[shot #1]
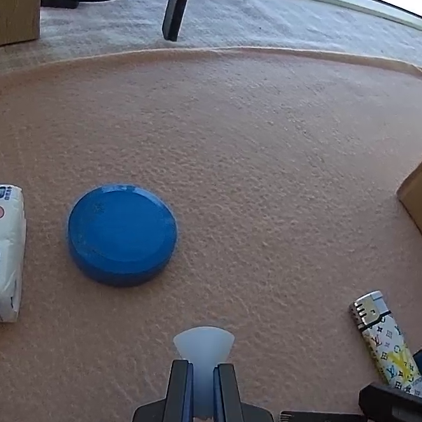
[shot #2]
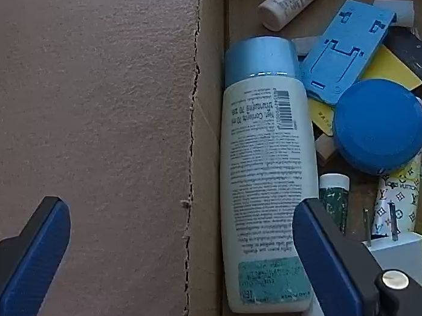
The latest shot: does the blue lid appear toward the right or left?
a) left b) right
b) right
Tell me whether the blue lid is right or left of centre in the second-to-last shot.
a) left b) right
a) left
